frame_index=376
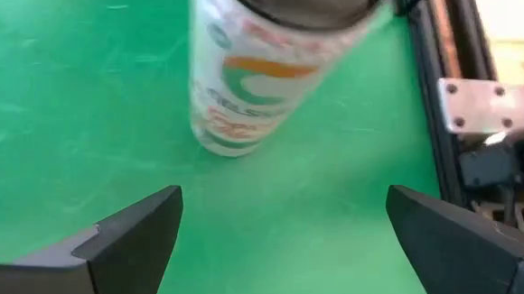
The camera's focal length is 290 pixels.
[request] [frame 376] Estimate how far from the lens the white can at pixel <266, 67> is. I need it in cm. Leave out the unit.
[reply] 10.0
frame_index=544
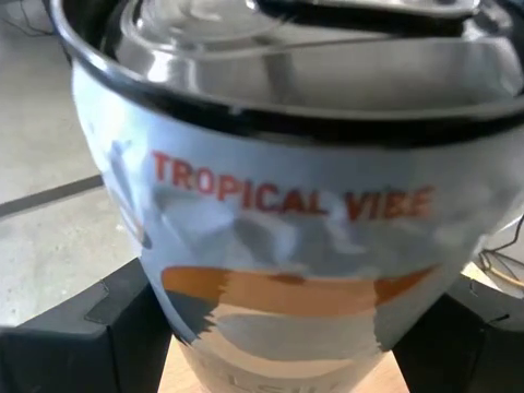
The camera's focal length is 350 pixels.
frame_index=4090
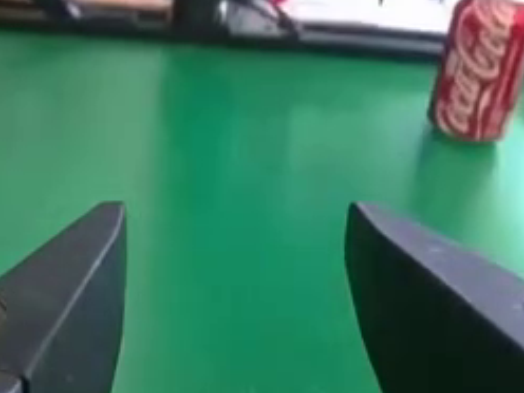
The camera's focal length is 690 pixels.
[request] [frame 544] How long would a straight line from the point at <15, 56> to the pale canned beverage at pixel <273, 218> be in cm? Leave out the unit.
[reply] 287.8
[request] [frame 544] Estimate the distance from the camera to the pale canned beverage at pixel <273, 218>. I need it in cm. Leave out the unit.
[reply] 4.9
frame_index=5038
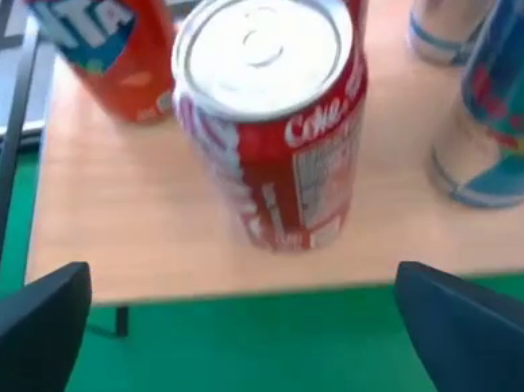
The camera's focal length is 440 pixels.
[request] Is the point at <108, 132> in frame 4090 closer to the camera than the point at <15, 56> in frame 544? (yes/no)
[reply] yes
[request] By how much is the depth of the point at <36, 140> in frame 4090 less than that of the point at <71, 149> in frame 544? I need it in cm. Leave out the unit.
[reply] 115.6
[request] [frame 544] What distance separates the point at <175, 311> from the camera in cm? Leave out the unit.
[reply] 6.9
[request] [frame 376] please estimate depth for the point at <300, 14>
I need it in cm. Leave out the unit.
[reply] 8.3
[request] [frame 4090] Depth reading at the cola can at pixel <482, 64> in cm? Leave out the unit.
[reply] 54.2
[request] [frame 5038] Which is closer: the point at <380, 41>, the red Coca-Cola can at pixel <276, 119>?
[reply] red Coca-Cola can at pixel <276, 119>
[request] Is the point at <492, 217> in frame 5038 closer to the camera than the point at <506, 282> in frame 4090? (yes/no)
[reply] no
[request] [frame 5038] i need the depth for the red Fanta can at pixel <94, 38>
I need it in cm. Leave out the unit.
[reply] 20.4
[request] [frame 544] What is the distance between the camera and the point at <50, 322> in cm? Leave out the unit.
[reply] 5.7
